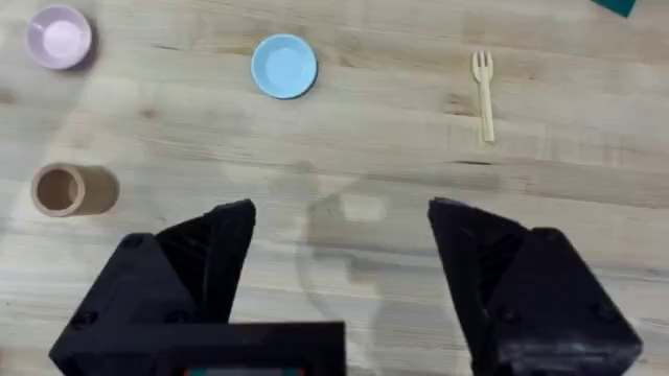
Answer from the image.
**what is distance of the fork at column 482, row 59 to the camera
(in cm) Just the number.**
48.1

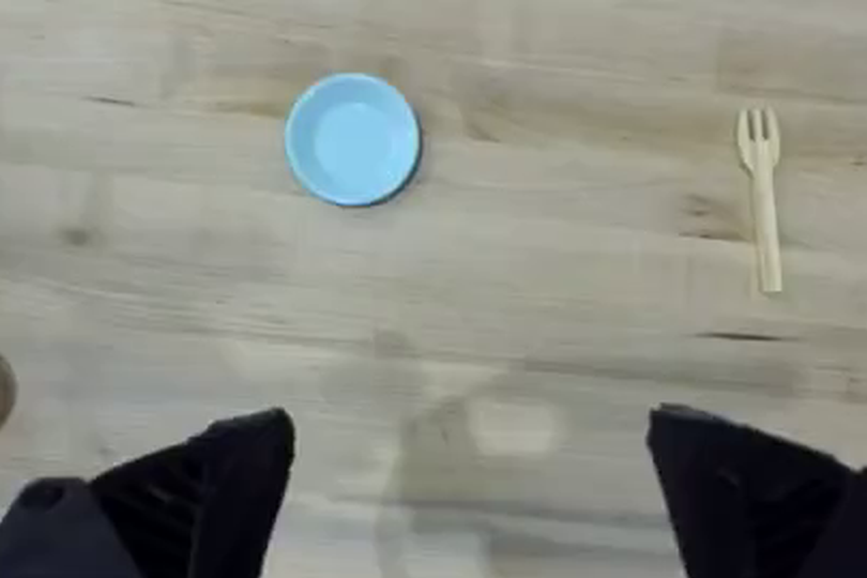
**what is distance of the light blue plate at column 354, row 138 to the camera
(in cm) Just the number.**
47.1

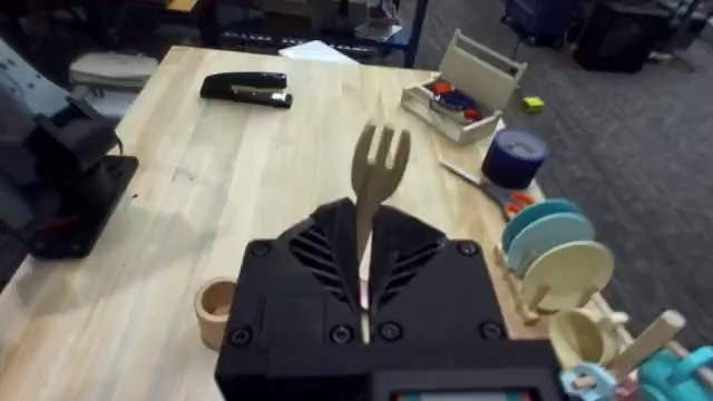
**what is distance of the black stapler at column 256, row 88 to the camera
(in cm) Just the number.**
80.7

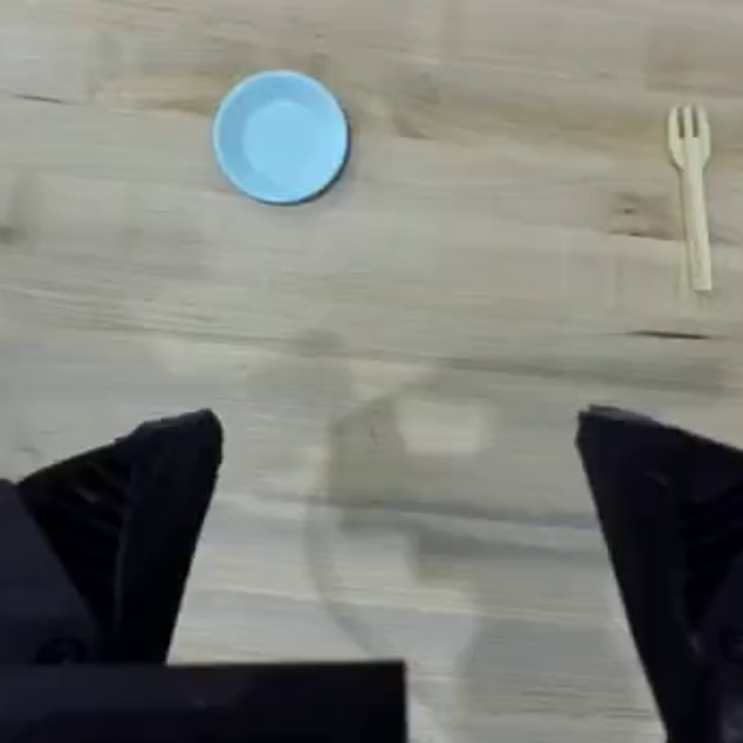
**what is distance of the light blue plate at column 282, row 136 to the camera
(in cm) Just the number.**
47.0

